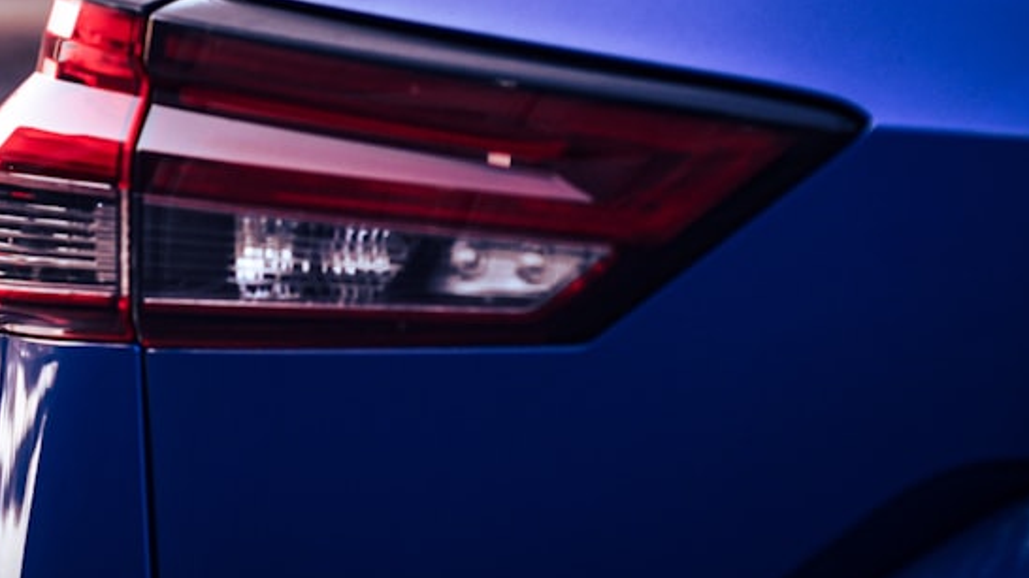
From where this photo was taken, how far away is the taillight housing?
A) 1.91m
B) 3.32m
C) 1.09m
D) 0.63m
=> A)
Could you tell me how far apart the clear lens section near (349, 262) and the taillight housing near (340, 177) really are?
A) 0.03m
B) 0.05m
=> B)
